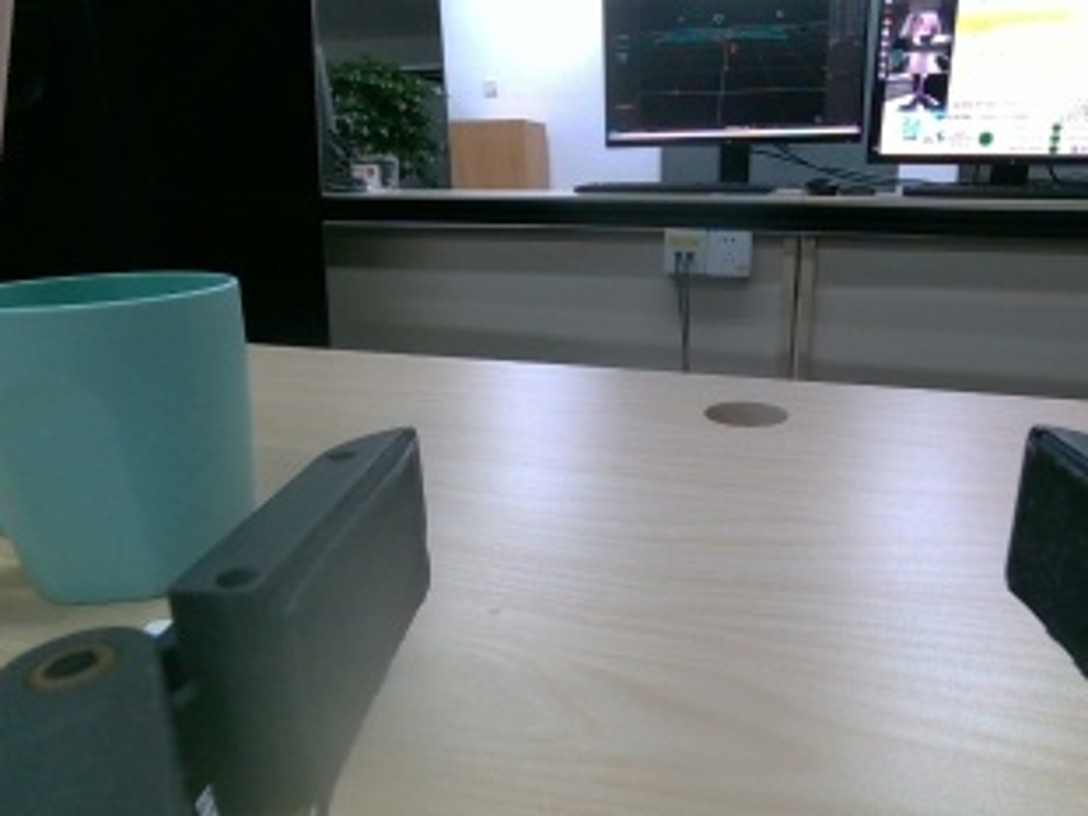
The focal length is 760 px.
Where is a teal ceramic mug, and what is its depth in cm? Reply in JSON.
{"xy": [89, 362], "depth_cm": 22.2}
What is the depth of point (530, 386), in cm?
51.0
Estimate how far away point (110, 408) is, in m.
0.228
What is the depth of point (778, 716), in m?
0.201
